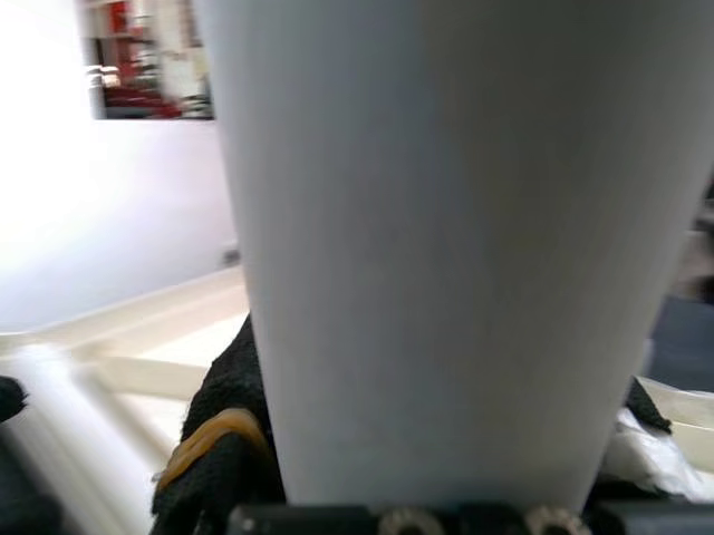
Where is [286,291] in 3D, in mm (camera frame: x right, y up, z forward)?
(-9, -4, 57)

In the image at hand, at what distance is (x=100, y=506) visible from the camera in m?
0.231

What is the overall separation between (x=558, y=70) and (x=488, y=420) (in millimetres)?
41

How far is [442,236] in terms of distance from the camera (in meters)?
0.047

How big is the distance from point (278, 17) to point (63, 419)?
0.319m

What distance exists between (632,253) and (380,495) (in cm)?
4.6

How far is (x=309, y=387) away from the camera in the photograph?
61 millimetres

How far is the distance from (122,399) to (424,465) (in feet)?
1.014

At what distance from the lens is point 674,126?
4.5cm

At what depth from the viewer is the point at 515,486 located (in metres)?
0.062

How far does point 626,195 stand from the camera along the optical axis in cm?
4.7

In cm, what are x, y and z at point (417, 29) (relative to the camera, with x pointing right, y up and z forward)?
(0.5, 2.1, 4.1)

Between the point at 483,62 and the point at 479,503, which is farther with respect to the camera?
the point at 479,503

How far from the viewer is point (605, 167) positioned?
0.147 ft

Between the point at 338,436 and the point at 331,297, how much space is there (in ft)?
0.073

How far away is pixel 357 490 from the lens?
0.065 m

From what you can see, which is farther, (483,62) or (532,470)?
(532,470)

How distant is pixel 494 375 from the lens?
5.4cm

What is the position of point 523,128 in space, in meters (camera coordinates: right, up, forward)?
(0.016, 0.013, 0.043)
